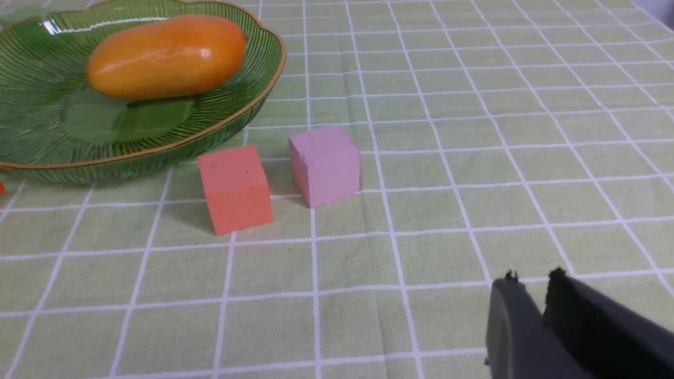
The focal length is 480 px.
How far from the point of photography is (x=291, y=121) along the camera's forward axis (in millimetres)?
377

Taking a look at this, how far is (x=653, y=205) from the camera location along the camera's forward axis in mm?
310

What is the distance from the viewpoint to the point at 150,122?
371 mm

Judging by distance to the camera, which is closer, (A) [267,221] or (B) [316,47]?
(A) [267,221]

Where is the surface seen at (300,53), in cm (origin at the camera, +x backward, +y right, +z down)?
(-45.7, -4.4, -13.8)

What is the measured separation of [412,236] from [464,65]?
0.722 feet

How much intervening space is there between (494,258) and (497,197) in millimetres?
53

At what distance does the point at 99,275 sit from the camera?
0.27m

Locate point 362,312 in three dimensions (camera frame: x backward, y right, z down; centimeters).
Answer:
(-25.1, 0.8, 6.0)

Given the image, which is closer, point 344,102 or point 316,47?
point 344,102

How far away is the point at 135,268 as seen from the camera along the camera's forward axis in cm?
27.2

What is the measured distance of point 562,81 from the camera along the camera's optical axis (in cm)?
41.9

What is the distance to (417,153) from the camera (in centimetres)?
34.8

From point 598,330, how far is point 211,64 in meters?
0.33

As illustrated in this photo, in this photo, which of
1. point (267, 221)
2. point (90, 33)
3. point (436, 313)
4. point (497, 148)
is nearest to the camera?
point (436, 313)

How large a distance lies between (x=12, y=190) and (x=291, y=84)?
22.1 cm

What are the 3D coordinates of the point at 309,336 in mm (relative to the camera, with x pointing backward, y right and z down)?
(-241, -19, 70)

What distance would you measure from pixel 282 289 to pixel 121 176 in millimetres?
129

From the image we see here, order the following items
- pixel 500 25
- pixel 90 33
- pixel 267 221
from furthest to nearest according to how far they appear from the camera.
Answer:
pixel 500 25
pixel 90 33
pixel 267 221

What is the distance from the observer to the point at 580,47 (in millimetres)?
465

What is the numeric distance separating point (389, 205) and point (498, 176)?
8.2 centimetres

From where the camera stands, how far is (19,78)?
389mm

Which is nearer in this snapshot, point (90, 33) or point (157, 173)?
point (157, 173)
